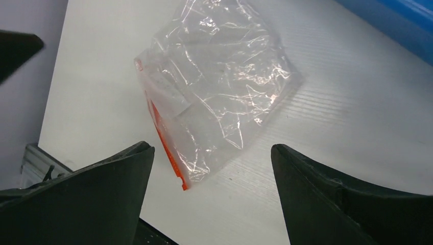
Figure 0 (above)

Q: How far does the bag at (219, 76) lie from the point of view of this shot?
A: The camera is 0.355 metres from the bag at (219, 76).
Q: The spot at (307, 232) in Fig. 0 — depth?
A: Close to 0.093 metres.
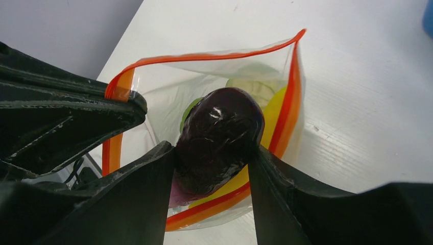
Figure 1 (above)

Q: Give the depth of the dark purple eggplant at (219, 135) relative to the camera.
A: 0.114 metres or so.
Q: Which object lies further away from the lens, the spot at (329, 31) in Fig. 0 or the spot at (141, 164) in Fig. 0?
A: The spot at (329, 31) in Fig. 0 is further.
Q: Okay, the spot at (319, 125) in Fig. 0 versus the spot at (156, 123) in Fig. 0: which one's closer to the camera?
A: The spot at (319, 125) in Fig. 0.
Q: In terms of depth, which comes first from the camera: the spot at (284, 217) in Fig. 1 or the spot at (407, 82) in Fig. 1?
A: The spot at (284, 217) in Fig. 1 is closer to the camera.
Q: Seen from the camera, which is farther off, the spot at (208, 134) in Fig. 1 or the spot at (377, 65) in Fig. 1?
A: The spot at (377, 65) in Fig. 1, by depth.
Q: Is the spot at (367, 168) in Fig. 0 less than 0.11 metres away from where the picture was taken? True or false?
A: false
